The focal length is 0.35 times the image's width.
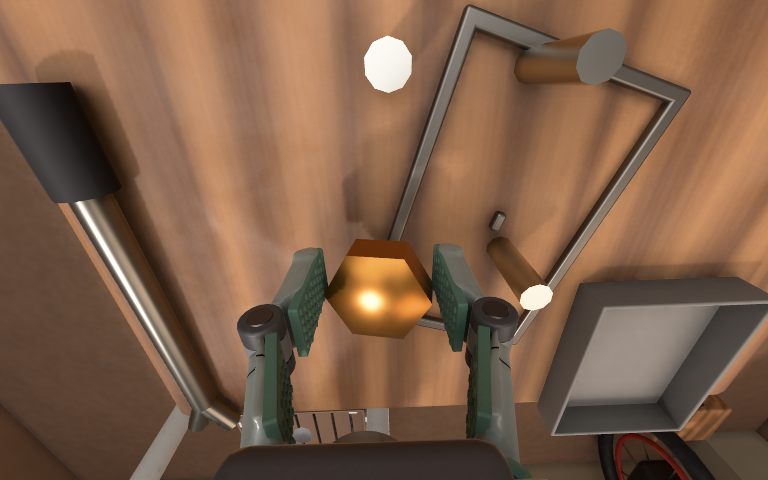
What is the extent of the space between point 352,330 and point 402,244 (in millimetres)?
50

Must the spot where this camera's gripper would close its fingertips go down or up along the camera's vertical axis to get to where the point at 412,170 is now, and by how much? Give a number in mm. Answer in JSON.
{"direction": "up", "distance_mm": 56}

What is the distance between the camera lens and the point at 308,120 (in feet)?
0.49

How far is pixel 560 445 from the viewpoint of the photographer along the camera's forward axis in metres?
1.75

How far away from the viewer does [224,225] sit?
0.578ft

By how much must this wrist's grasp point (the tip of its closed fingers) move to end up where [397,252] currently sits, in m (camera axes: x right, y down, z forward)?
(0.008, -0.014, -0.003)

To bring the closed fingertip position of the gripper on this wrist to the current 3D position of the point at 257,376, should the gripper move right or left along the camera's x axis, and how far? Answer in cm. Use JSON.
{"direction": "left", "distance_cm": 3.2}

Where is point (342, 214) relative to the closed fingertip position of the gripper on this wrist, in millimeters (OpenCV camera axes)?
(-22, -34, 40)

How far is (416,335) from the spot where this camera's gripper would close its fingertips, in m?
0.11

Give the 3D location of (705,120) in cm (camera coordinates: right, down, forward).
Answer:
(16.9, -6.3, 15.4)

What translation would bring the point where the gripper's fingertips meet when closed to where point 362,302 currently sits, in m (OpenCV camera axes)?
(-0.007, 0.009, -0.003)

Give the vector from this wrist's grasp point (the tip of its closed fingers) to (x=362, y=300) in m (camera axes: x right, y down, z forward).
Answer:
(-0.007, 0.008, -0.003)

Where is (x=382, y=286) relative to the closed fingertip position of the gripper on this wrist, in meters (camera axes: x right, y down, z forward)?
(0.002, 0.001, -0.008)

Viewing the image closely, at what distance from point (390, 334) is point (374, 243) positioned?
4.4cm

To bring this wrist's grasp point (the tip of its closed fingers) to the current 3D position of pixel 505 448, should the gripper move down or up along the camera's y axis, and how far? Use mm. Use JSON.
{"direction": "down", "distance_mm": 29}

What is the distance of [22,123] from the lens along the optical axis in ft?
0.40

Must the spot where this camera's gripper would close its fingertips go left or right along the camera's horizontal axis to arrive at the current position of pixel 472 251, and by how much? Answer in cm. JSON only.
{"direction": "right", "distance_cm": 5.9}

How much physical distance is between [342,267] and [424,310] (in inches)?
1.67

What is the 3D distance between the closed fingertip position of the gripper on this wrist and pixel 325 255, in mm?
64

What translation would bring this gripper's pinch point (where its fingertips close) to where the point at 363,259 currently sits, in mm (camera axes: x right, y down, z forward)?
(-7, -11, -6)
